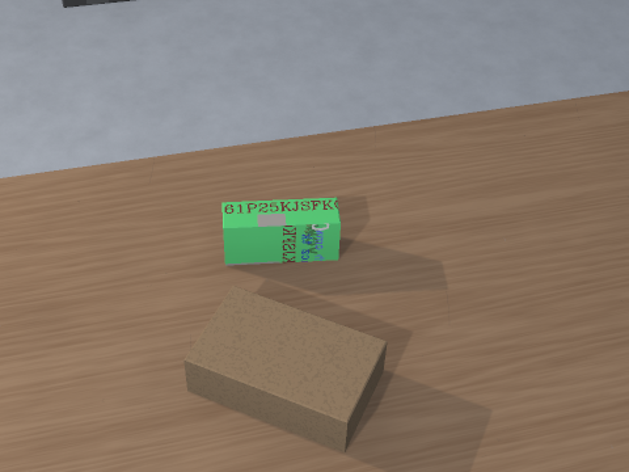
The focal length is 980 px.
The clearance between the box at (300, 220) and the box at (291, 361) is 43 mm.
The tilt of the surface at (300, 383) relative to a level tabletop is 0 degrees.
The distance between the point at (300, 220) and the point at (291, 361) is 104 mm.
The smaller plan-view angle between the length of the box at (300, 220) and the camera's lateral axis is 5 degrees.
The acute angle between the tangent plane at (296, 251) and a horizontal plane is 90 degrees.
